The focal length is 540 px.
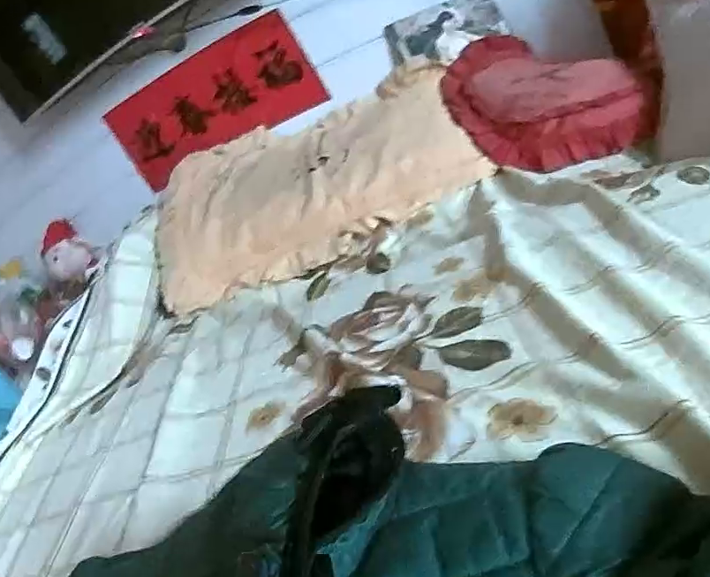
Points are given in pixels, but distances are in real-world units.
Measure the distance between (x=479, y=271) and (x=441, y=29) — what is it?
0.76m

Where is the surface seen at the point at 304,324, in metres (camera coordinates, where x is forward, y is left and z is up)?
(0.616, 0.057, -0.041)

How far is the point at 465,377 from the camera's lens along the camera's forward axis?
435 millimetres

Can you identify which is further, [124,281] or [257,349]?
[124,281]

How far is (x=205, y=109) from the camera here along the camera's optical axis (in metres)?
1.20

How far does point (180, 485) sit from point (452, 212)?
59.0 centimetres

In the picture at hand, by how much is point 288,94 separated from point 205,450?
0.91 meters

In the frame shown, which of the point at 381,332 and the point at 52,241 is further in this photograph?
the point at 52,241

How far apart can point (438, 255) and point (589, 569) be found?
0.46 metres

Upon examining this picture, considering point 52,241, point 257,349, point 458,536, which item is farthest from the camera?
point 52,241

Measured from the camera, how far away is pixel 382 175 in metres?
0.93

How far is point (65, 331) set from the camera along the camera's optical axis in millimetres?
1048

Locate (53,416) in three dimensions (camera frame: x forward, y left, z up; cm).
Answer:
(81.8, 51.7, -20.1)

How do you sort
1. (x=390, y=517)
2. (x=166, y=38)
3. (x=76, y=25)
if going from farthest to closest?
(x=166, y=38), (x=76, y=25), (x=390, y=517)

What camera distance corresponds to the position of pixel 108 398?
2.514ft

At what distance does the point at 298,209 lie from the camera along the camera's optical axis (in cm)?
97.3

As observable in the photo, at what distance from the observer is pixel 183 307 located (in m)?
1.01

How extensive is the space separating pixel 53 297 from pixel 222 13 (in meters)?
0.77

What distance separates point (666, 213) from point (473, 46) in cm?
72.2

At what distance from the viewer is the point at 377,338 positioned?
0.55 m

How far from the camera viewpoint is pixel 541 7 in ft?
3.45

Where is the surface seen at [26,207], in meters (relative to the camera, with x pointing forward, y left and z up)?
(1.281, 0.858, 0.269)

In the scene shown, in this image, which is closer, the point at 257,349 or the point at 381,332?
the point at 381,332
